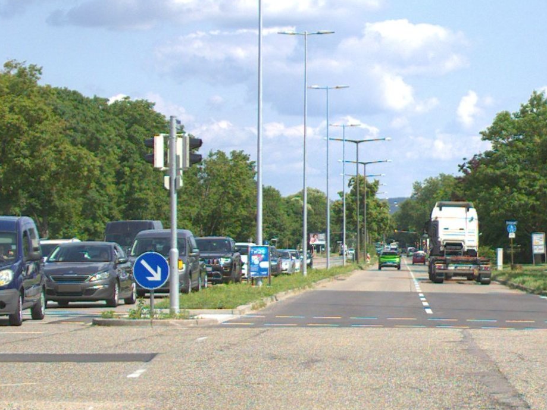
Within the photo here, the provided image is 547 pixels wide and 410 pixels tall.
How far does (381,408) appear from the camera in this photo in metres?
15.8

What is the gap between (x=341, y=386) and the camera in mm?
17896

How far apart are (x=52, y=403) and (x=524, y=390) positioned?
4192mm

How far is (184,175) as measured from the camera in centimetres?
3557

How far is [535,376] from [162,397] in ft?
13.2

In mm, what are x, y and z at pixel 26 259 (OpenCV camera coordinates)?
(-3968, 867, 33021)

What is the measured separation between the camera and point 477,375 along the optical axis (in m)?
19.3

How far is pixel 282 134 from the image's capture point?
57.9 meters

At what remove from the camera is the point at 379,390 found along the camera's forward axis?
688 inches

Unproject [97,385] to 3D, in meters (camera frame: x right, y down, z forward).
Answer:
(-1.53, 1.56, 17.88)

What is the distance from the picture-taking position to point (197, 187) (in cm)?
3555

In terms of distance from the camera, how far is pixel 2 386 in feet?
58.5

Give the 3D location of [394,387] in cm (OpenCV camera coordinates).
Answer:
(106, 158, 1782)

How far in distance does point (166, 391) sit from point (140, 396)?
59 centimetres

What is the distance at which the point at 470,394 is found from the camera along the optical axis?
17.1 m
